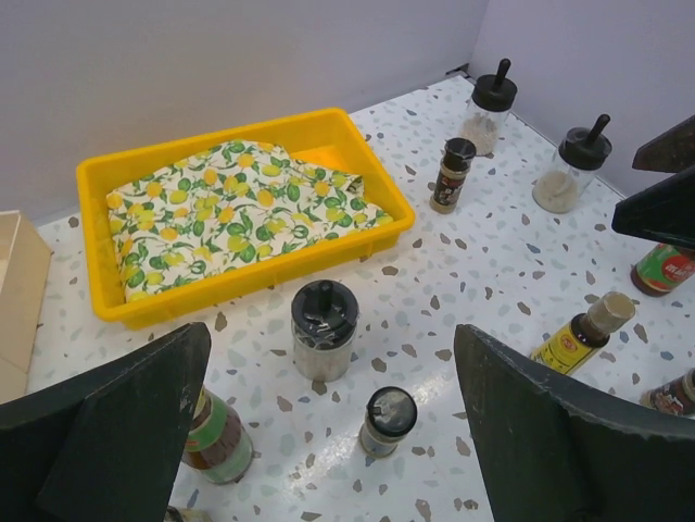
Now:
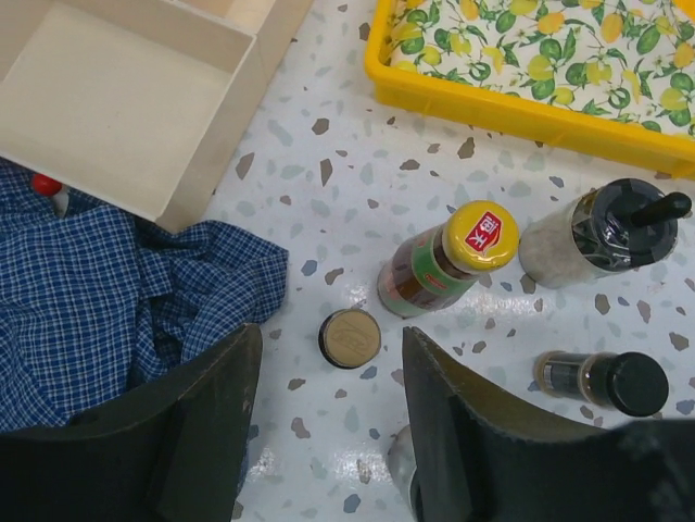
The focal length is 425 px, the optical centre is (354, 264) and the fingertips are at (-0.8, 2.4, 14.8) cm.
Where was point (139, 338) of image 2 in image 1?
out of view
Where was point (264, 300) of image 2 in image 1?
out of view
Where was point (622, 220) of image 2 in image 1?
[316, 313]
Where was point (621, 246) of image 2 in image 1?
[324, 329]
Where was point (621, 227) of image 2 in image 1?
[318, 317]
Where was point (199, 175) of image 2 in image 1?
out of view
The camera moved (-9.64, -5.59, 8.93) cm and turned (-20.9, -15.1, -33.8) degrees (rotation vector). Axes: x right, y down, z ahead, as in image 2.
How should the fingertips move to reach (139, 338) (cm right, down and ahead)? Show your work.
Match in image 1: out of view, so can't triangulate
Estimated depth ≈ 28.4 cm
Right of the camera = (x - centre x) × depth / focal length = (139 - 354) × 28.4 / 425 = -14.4 cm
Down from the camera = (y - centre y) × depth / focal length = (338 - 264) × 28.4 / 425 = 4.9 cm
From the fingertips = (right, down, depth) - fingertips = (-14.4, 4.9, 28.4) - (-0.8, 2.4, 14.8) = (-13.6, 2.5, 13.6) cm
If I closed now, would that point be between the fingertips? no
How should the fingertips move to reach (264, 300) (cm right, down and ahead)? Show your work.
Match in image 1: out of view, so can't triangulate
Estimated depth ≈ 33.7 cm
Right of the camera = (x - centre x) × depth / focal length = (264 - 354) × 33.7 / 425 = -7.1 cm
Down from the camera = (y - centre y) × depth / focal length = (300 - 264) × 33.7 / 425 = 2.9 cm
From the fingertips = (right, down, depth) - fingertips = (-7.1, 2.9, 33.7) - (-0.8, 2.4, 14.8) = (-6.3, 0.5, 18.9) cm
If I closed now, would that point be between the fingertips? no
